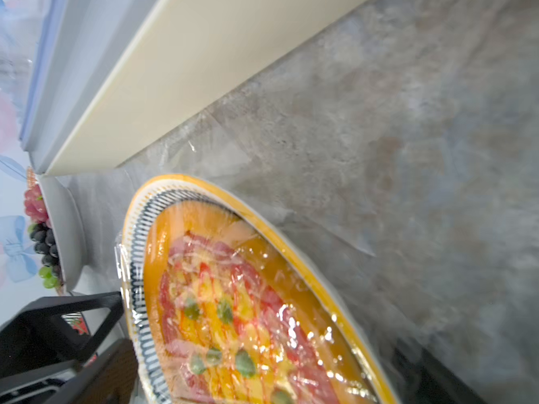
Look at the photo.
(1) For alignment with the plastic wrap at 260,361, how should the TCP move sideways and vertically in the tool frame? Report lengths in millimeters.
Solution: 5 mm left, then 20 mm down
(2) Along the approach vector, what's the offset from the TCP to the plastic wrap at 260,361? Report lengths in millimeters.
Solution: 10 mm
